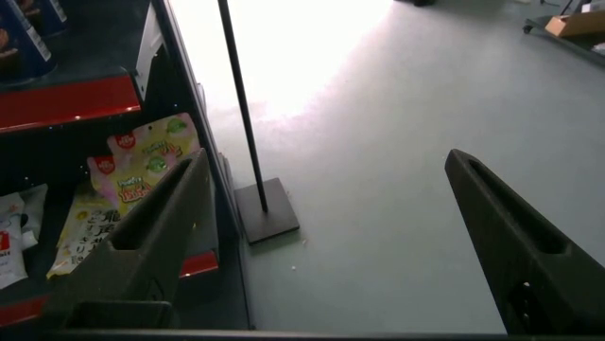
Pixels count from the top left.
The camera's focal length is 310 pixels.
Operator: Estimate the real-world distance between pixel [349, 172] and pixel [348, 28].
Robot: 5.2 ft
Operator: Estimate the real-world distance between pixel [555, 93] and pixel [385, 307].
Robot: 6.4 ft
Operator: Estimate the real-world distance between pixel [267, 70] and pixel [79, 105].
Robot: 6.3 ft
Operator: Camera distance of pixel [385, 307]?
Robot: 3.7 ft
